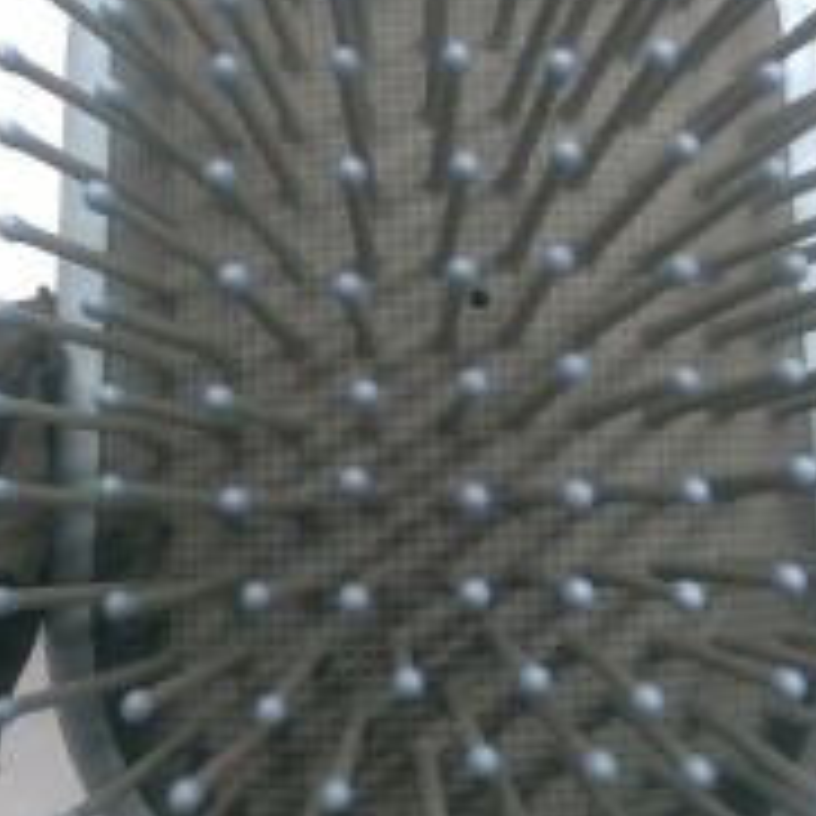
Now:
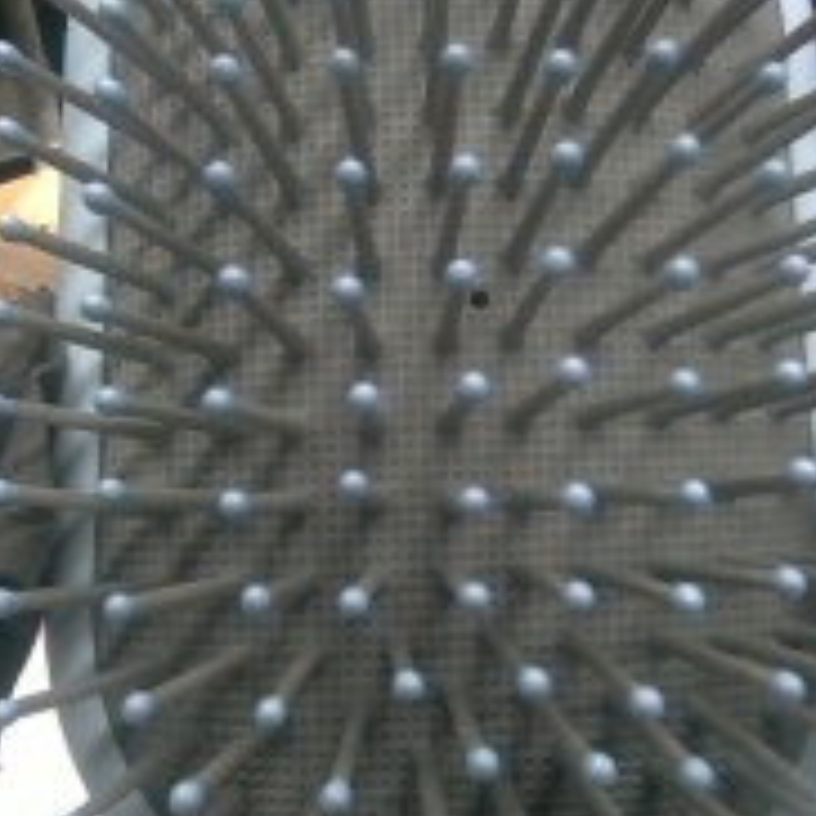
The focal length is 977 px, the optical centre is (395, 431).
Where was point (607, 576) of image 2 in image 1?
moved
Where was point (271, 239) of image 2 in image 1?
moved
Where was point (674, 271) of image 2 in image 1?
moved
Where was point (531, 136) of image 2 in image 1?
moved
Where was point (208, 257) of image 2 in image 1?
moved
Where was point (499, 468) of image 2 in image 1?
moved
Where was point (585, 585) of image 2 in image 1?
moved
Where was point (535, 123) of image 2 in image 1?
moved
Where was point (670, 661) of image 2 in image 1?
moved
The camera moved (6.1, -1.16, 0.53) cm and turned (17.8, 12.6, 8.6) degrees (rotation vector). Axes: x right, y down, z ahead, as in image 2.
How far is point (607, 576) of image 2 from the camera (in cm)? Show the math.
Match in image 1: it moved, so can't triangulate
Estimated depth ≈ 9.8 cm
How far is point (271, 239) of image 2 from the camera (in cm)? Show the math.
Match in image 1: it moved, so can't triangulate
Estimated depth ≈ 10.2 cm
